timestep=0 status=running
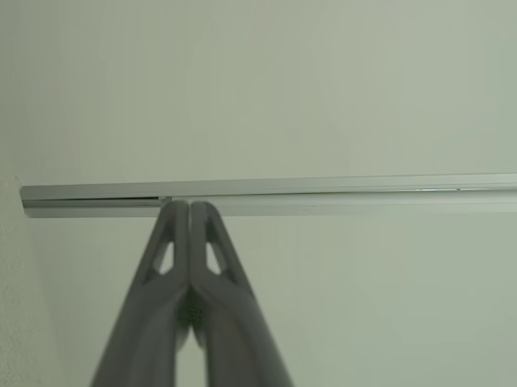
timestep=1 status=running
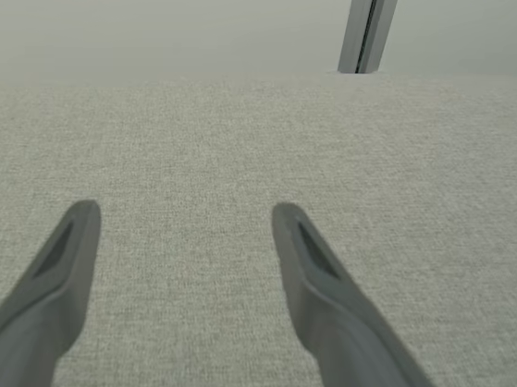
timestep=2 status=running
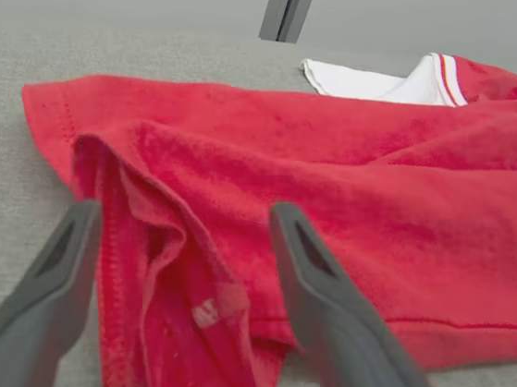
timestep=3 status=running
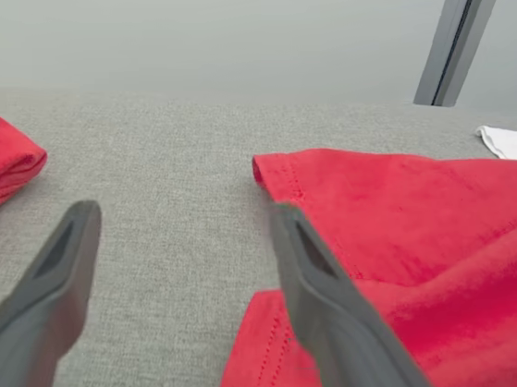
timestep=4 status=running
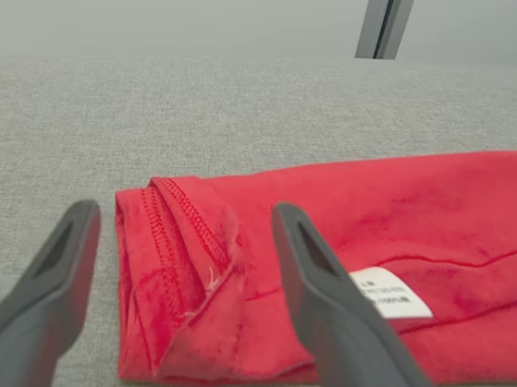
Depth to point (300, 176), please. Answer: The z-distance from the camera to point (300, 176) is 20.9 cm.
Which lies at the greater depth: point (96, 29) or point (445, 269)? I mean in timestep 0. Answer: For point (96, 29) versus point (445, 269), the deeper object is point (445, 269).
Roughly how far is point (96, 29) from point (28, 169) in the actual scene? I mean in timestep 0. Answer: The actual distance between point (96, 29) and point (28, 169) is close to 25.1 cm.
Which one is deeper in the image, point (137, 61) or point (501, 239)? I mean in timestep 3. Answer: When point (501, 239) and point (137, 61) are compared by camera distance, the farther is point (137, 61).
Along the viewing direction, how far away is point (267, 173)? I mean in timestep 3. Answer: The depth of point (267, 173) is 24.8 cm.
